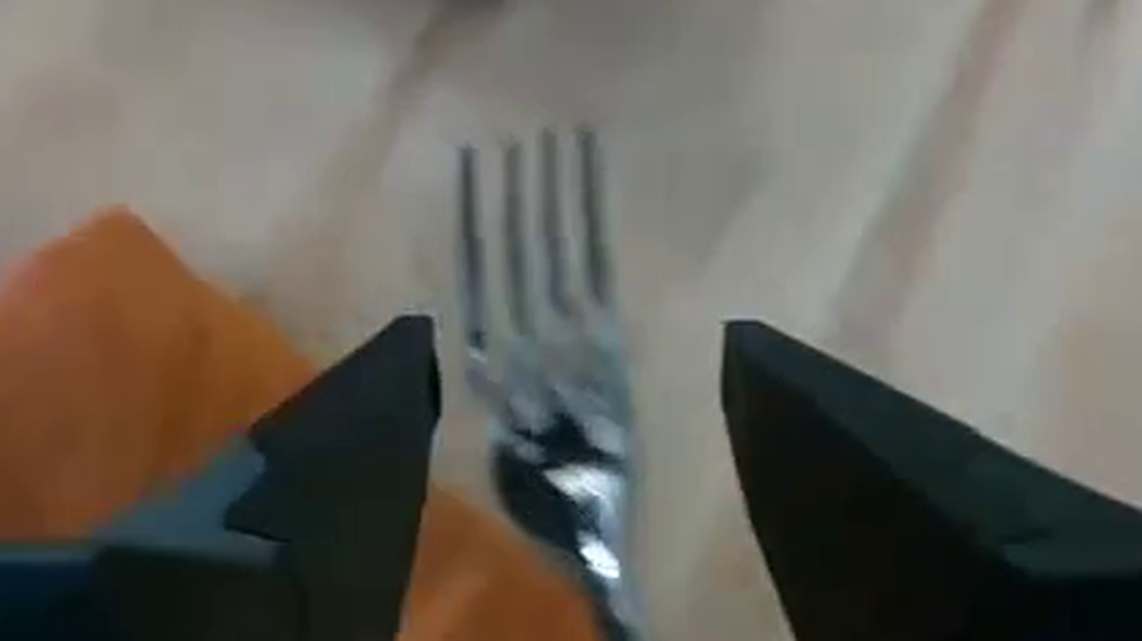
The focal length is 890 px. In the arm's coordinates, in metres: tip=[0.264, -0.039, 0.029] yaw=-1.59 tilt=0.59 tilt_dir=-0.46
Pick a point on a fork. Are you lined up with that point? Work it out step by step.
Fork: at (537, 328)
Spot straight below the gripper: (495, 369)
Error right in the image: about 0.007 m
Error up in the image: about 0.007 m
Image right, in the arm's axes = (cos(yaw), sin(yaw)) = (cos(-1.59), sin(-1.59)) = (-0.019, -1.000)
Image up, in the arm's axes = (-sin(yaw), cos(yaw)) = (1.000, -0.019)
Move = error right * image right + error up * image up = 0.007 * (-0.019, -1.000) + 0.007 * (1.000, -0.019) = (0.007, -0.007) m
Target = tip + move = (0.264, -0.039) + (0.007, -0.007) = (0.271, -0.046) m
Distance to move = sqrt(0.007^2 + (-0.007)^2) = 0.010 m
Lined up (within 0.02 m)? 0.010 < 0.02, so yes
